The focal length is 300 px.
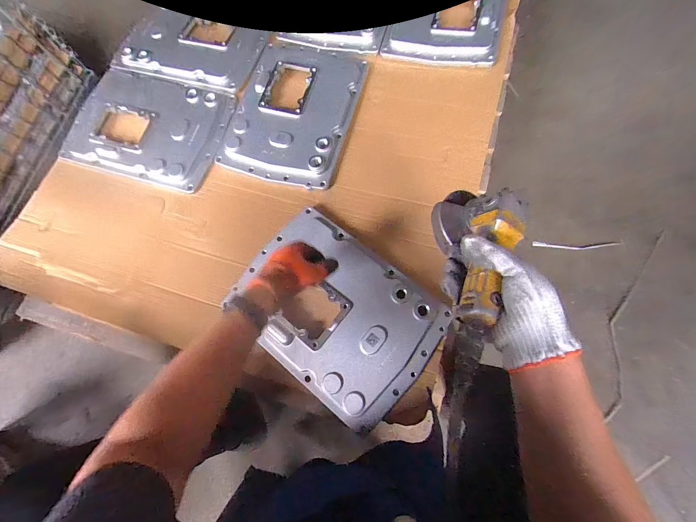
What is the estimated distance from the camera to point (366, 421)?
53.5 centimetres

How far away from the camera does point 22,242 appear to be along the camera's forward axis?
2.279 feet

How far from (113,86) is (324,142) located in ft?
1.940

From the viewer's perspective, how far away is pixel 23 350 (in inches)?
34.94

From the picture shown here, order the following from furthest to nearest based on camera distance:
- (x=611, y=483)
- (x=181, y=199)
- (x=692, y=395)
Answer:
1. (x=692, y=395)
2. (x=181, y=199)
3. (x=611, y=483)

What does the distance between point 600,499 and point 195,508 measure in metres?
0.862

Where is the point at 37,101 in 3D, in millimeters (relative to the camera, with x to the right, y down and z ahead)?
(-935, -479, 915)

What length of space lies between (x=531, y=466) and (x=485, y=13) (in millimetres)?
957

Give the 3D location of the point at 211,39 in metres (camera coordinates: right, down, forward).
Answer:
(-0.369, -0.598, 0.821)

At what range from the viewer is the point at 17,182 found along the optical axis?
2.984 feet

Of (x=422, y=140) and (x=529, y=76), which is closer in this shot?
(x=422, y=140)

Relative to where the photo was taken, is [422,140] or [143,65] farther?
[143,65]

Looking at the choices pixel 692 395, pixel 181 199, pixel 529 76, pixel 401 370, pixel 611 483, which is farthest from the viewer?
pixel 529 76

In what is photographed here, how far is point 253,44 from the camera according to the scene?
815 mm

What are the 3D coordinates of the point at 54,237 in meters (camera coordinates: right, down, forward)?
(-0.680, -0.054, 0.705)

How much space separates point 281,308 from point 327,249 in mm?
147

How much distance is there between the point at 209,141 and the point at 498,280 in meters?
0.720

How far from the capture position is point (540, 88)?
1293mm

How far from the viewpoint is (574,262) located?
1.057 m

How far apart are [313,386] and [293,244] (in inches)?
10.94

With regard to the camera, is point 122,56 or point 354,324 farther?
point 122,56

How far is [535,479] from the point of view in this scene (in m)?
0.283

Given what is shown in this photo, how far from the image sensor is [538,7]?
1259 millimetres
